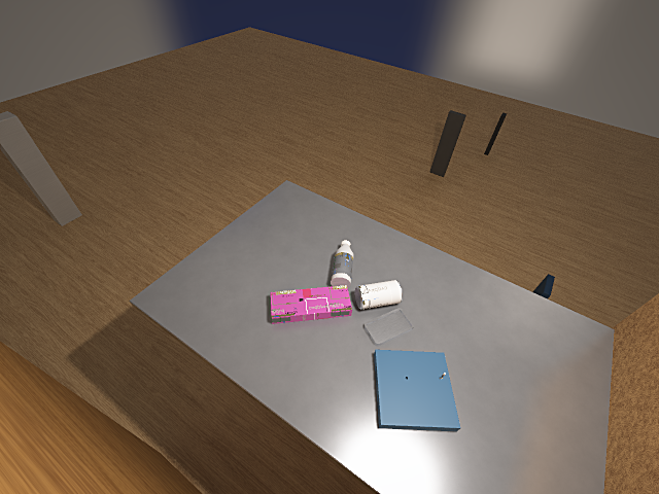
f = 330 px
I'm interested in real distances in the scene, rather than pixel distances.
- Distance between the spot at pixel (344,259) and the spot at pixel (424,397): 42.1 cm
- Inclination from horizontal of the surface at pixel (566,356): 0°
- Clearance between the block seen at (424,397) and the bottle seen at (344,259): 20.3 cm
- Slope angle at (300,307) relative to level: 0°
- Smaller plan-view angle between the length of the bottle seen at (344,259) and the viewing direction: 4°
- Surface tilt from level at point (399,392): 0°
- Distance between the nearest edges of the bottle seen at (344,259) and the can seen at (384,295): 2.0 cm
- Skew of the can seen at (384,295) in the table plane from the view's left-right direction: 13°
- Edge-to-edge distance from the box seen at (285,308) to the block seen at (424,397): 12.3 cm
